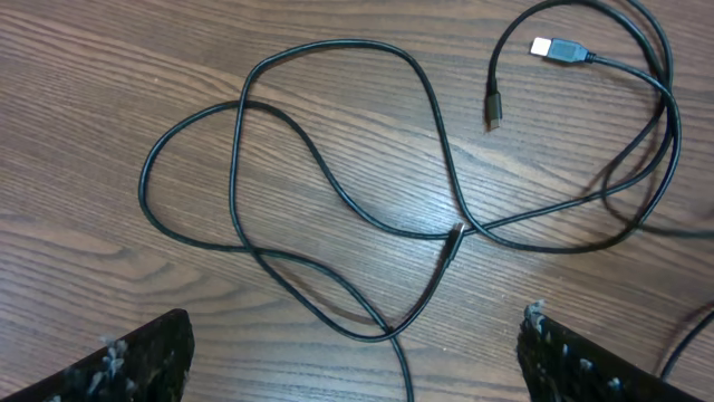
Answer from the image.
<question>distance camera the metal-tipped plug @ 558,49
Answer in meters.</question>
<answer>roughly 0.292 meters</answer>
<question>What's the distance from my viewpoint to pixel 479,67 in meters?</question>
<answer>roughly 0.301 meters</answer>
<question>I want to know how far the metal-tipped plug @ 558,49 is from pixel 148,179. Answer in meters.</question>
<answer>roughly 0.350 meters</answer>
<question>Say how far pixel 404,170 is from pixel 135,276. Answer in meters.</question>
<answer>roughly 0.231 meters</answer>
